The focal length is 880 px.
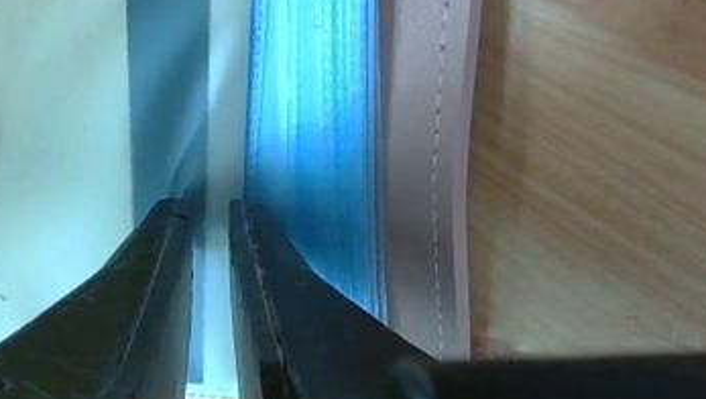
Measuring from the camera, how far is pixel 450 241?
136mm

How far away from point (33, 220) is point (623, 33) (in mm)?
104

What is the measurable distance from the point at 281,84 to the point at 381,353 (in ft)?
0.187

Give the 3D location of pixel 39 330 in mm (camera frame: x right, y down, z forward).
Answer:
(-32, 13, 87)

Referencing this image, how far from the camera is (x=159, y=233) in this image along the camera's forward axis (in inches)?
4.75

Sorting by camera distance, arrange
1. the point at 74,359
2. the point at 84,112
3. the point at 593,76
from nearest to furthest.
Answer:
the point at 74,359 < the point at 593,76 < the point at 84,112

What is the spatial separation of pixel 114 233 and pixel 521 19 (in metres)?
0.079

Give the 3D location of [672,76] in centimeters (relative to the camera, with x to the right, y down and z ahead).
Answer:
(4.0, -1.6, 11.7)

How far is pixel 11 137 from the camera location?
14.8 cm

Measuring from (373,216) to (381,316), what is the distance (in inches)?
0.69

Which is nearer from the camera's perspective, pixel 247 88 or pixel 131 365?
pixel 131 365

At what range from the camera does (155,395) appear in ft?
0.322

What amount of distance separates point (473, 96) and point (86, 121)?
0.064 metres

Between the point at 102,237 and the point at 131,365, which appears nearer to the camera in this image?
the point at 131,365

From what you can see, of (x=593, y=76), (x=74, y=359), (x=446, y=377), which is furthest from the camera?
(x=593, y=76)

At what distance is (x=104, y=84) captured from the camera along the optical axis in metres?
0.140

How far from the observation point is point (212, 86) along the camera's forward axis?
0.135 metres

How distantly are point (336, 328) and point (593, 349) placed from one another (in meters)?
0.061

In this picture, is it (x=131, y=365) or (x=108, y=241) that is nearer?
(x=131, y=365)

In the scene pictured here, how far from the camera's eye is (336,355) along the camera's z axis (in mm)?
83

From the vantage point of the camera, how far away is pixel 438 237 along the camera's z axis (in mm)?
136

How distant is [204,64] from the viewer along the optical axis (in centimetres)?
13.3

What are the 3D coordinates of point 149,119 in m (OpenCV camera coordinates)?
(-0.034, -0.013, 0.141)
